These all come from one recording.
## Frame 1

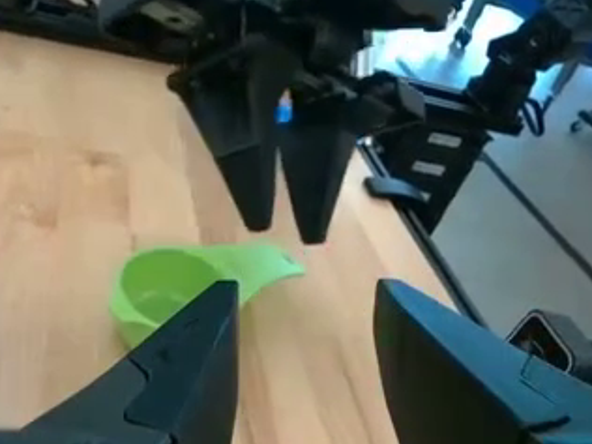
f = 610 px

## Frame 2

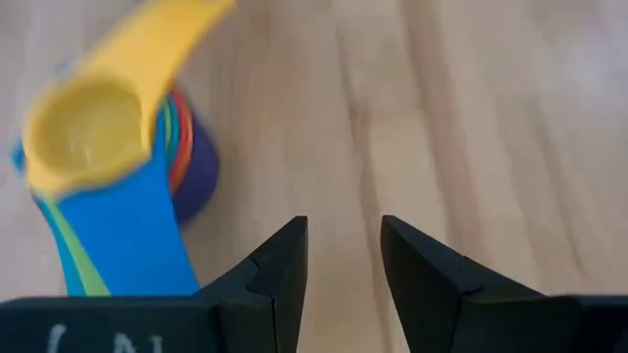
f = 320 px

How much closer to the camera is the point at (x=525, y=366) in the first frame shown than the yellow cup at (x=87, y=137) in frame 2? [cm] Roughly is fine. 7 cm
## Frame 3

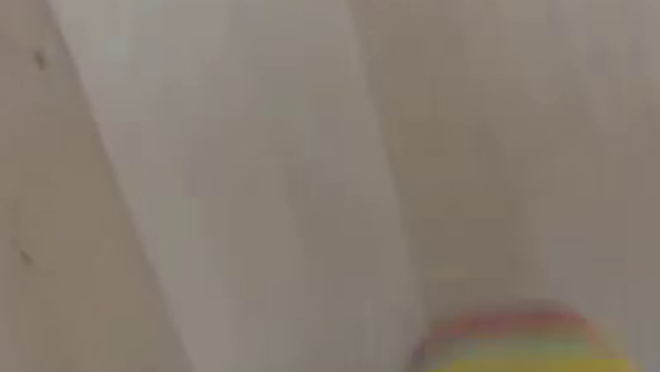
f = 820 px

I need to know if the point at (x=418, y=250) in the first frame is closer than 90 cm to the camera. yes
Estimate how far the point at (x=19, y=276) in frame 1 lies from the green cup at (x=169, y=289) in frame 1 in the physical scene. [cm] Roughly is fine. about 8 cm
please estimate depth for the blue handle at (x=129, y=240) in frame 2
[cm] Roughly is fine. about 13 cm
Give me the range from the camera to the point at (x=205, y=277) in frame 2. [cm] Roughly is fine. about 19 cm
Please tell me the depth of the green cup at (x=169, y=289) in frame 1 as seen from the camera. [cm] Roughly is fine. about 34 cm
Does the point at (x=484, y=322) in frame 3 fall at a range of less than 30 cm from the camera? yes
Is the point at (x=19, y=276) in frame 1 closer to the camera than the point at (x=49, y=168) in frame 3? no
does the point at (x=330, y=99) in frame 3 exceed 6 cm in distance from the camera yes
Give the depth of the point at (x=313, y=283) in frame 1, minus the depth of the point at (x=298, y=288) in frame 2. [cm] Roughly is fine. 33 cm
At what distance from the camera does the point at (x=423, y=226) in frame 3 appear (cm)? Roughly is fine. about 14 cm
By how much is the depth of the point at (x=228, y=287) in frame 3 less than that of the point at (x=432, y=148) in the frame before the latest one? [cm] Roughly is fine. 6 cm
